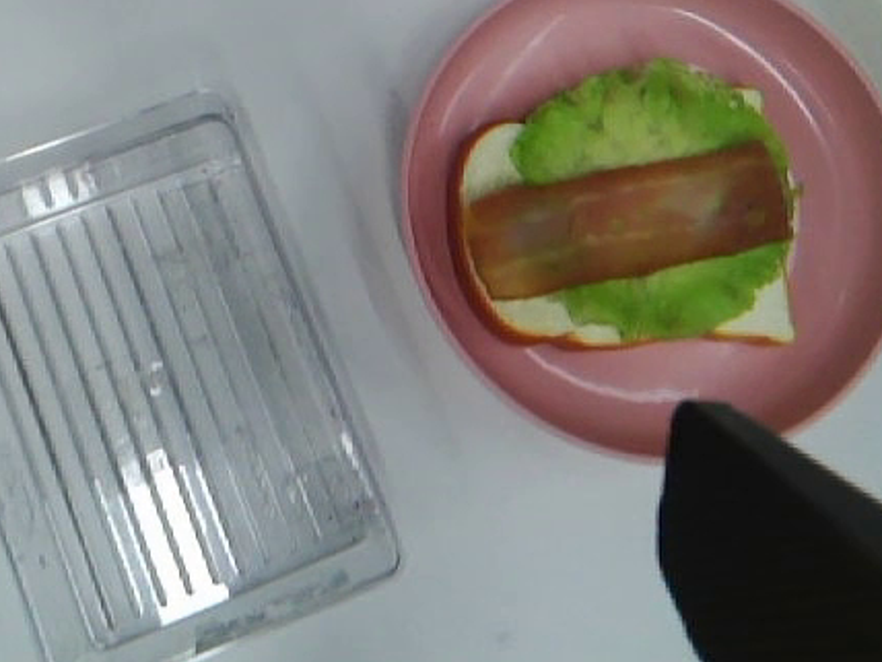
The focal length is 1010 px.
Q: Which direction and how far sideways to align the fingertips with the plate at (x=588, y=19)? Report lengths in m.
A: Looks like 0.123 m right.
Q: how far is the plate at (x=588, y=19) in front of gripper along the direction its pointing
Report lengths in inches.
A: Something like 13.3 in.
